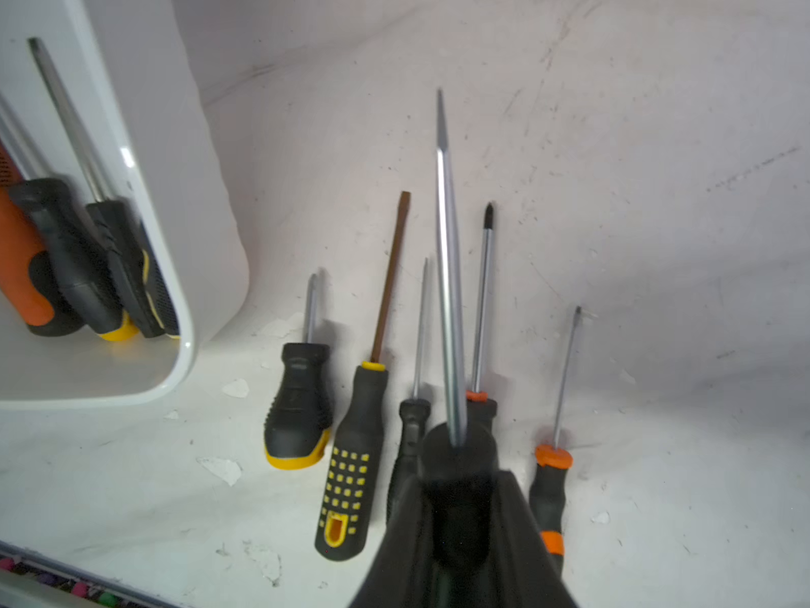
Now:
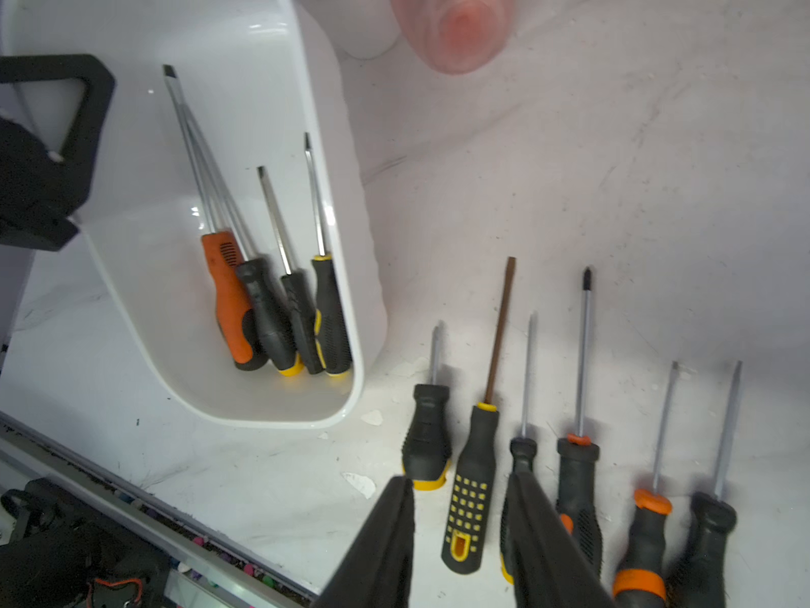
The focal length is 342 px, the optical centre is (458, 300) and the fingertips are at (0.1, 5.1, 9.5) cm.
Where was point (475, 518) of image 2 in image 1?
[354, 495]
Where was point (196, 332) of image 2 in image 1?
out of view
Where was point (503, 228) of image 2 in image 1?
[396, 156]
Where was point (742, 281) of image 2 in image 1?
[644, 219]
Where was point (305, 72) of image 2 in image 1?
out of view
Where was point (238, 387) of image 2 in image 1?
[34, 358]
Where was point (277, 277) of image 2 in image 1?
[82, 206]
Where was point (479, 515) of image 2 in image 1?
[359, 491]
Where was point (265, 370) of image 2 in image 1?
[78, 336]
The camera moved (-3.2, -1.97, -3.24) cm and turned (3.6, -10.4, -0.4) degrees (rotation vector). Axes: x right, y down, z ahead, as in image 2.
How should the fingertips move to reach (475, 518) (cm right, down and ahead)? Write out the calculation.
Match in image 1: (354, 495)
Lens distortion: small
Corrected for the turn = (354, 495) rotated by (-3.6, 10.4, 0.4) degrees = (415, 516)
Parallax in x = 415 − 475 = -60 px
Pixels from centre = 415 − 458 = -43 px
Depth = (focal length × move right − pixels from centre × move ahead) ÷ parallax = (342 × (-3.2) − (-43) × (-3.24)) ÷ (-60) = (-1094.4 − 139.32) ÷ (-60) = -1233.72 ÷ (-60) = 20.6 cm
Right of the camera ≈ 1.0 cm
Down from the camera ≈ 12.3 cm
Offset = (right, down, depth) − fingertips = (1.0, 12.3, 20.6) − (0.1, 5.1, 9.5) = (0.9, 7.2, 11.1) cm
Between the fingers? no
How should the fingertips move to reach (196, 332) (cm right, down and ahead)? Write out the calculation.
Match in image 1: out of view, so can't triangulate
Depth by eye ≈ 25.5 cm
Right of the camera ≈ -19.6 cm
Down from the camera ≈ 2.2 cm
Offset = (right, down, depth) − fingertips = (-19.6, 2.2, 25.5) − (0.1, 5.1, 9.5) = (-19.7, -2.9, 16.0) cm
Between the fingers? no
